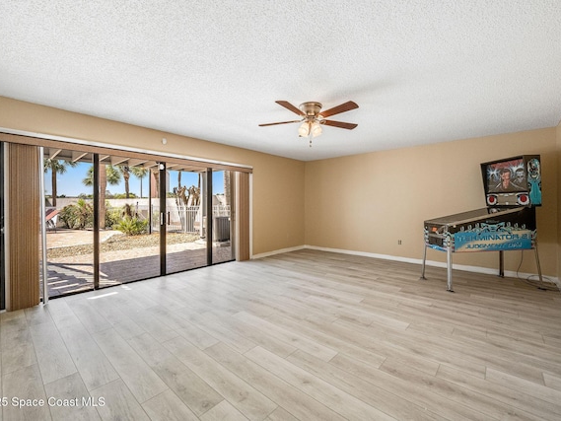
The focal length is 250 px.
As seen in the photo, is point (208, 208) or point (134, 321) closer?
point (134, 321)

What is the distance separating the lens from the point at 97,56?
2242mm

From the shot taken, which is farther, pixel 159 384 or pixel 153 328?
pixel 153 328

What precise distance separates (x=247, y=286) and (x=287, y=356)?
1.94 meters

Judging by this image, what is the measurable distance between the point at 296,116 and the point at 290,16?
1993 millimetres

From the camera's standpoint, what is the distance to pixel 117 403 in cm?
163

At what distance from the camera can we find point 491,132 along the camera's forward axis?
432cm

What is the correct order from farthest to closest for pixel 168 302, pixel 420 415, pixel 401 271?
pixel 401 271
pixel 168 302
pixel 420 415

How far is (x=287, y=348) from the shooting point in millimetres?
2238

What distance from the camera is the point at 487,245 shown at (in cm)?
363

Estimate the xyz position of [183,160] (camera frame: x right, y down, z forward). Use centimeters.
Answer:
(-182, -95, 471)

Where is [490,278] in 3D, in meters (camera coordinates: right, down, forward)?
(3.65, 1.18, 4.20)

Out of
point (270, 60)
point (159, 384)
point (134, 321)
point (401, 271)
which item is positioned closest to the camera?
point (159, 384)

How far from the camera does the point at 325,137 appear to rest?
4.74m

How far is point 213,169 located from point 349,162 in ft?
11.3

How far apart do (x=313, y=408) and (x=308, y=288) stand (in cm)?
230

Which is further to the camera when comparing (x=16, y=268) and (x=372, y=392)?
(x=16, y=268)

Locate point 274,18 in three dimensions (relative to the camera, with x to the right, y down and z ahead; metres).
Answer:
(-0.04, -1.35, 1.73)

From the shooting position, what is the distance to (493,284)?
3876 millimetres

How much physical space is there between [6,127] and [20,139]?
18cm

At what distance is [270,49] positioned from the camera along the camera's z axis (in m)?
2.09

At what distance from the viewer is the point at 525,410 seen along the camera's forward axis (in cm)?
149

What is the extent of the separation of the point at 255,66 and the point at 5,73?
2516 mm
